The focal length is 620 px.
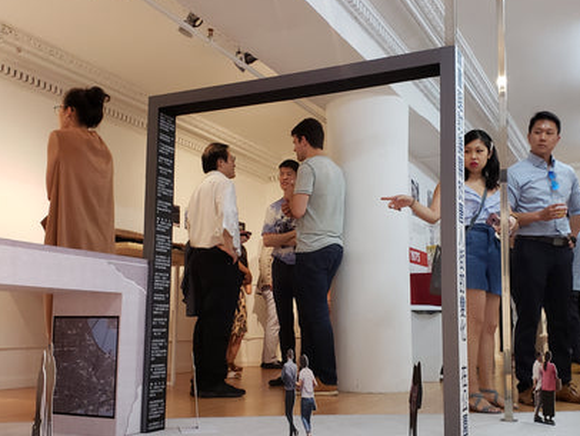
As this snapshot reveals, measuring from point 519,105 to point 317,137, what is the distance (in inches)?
176

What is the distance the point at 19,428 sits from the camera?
7.79ft

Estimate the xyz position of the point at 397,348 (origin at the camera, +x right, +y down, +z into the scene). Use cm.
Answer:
(71, 85, 403)

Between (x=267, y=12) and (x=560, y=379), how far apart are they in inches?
103

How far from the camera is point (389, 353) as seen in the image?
3994 millimetres

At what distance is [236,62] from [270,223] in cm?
149

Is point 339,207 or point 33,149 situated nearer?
point 339,207

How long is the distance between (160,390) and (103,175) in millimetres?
1171

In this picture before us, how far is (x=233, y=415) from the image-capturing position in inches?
108

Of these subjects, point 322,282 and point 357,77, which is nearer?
point 357,77

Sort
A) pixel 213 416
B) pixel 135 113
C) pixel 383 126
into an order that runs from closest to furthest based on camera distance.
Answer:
1. pixel 213 416
2. pixel 383 126
3. pixel 135 113

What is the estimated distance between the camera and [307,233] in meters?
3.56

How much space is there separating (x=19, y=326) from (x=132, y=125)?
213cm

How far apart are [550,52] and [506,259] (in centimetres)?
397

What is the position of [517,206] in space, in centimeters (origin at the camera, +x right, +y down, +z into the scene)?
(121, -6, 326)

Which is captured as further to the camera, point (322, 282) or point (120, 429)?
point (322, 282)

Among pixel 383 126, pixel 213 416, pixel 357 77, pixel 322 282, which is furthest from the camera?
pixel 383 126

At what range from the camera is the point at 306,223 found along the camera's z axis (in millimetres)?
3570

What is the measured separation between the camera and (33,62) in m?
4.83

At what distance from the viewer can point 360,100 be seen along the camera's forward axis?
4356 mm

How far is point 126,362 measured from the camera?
2.26 meters

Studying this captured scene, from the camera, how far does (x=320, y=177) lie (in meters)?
3.63

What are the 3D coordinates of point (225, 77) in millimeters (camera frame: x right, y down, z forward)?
(-572, -1239, 5673)
